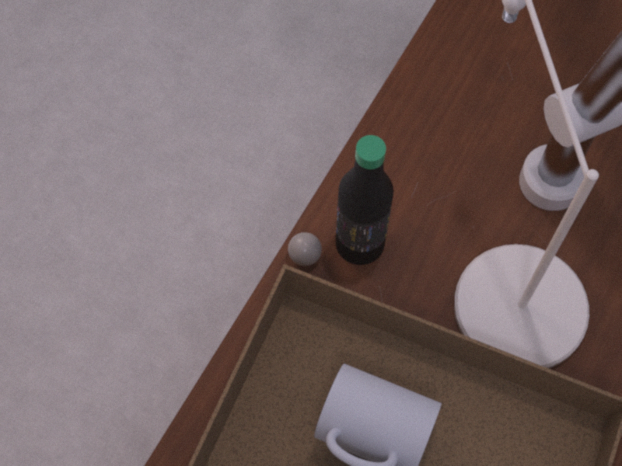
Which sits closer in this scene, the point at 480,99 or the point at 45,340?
the point at 480,99

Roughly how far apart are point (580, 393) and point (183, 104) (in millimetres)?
1439

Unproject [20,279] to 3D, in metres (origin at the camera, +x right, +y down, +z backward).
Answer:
(-0.612, 0.097, -2.153)

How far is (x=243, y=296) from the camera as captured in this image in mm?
2138

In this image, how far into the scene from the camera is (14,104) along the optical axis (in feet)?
7.65

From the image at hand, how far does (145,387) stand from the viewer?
205.6 cm

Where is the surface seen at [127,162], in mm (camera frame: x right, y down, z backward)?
(-409, -156, -2270)

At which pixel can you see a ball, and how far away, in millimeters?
(305, 248), 1189 millimeters

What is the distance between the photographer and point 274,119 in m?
2.32

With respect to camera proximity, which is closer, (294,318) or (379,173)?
(379,173)

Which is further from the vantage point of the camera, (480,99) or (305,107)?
(305,107)

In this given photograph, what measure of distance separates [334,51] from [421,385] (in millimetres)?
1378

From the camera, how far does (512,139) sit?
1.30m

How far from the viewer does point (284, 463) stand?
3.675ft

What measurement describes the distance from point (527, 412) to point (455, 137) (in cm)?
36.1

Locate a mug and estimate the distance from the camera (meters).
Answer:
[375, 421], 1.056 meters

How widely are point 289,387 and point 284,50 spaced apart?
54.34 inches

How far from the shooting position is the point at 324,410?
106.4 centimetres

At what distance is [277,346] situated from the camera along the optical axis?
1.18 metres
